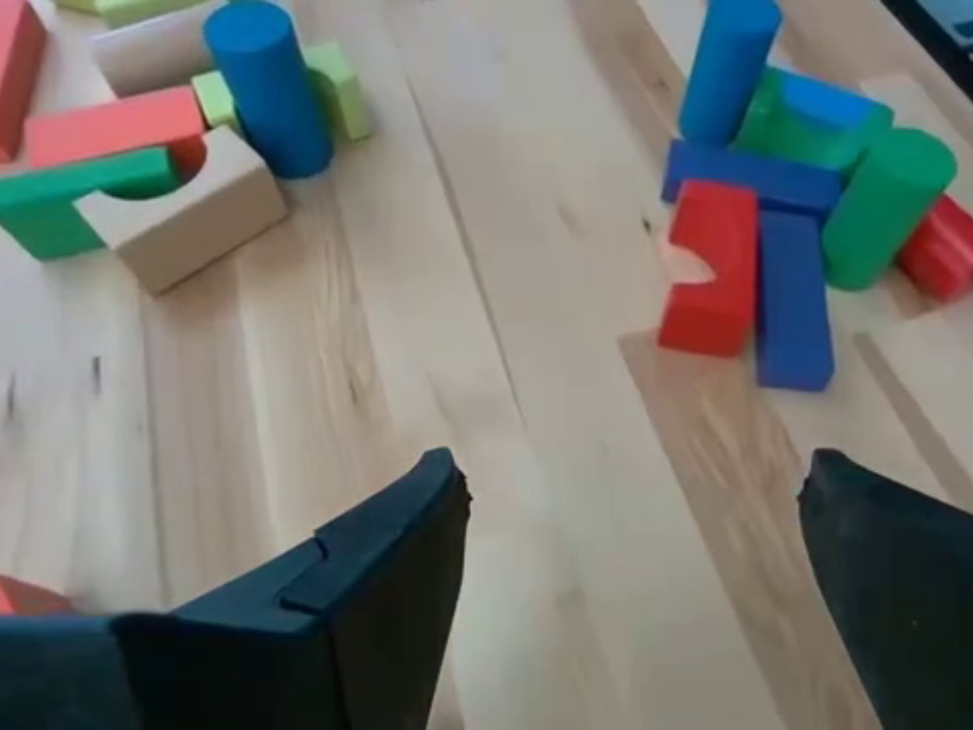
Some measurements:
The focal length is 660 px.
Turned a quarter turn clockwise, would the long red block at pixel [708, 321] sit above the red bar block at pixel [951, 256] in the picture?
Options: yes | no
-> yes
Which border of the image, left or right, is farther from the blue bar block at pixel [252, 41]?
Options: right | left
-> right
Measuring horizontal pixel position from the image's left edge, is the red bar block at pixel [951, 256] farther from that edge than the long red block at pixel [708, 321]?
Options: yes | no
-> yes
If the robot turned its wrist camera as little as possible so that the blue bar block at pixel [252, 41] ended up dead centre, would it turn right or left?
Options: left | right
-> left
